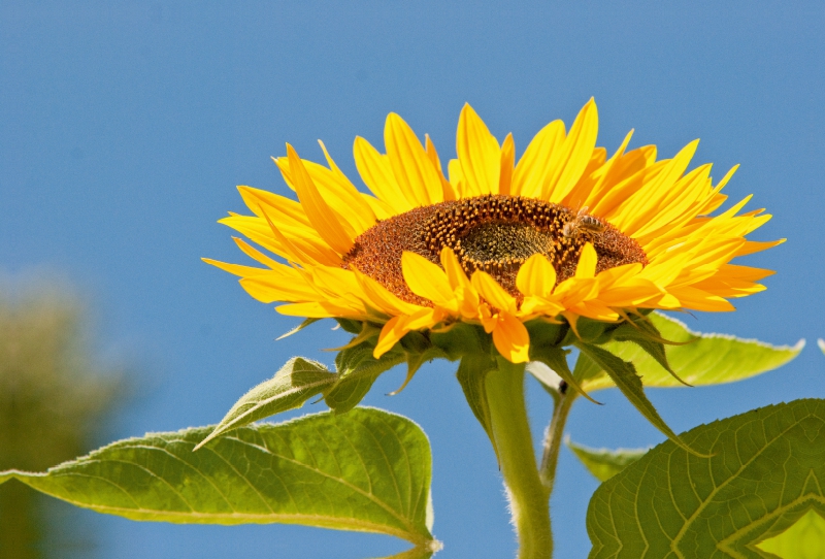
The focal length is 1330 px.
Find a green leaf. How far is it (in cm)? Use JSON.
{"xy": [698, 358], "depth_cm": 53.3}
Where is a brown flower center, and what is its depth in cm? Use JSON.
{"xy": [488, 240], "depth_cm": 50.9}
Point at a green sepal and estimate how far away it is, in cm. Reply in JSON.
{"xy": [275, 395], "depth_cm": 42.3}
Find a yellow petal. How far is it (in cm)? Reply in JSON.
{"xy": [318, 206], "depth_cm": 50.1}
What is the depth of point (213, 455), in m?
0.47
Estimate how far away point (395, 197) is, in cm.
55.1
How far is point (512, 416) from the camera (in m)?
0.45
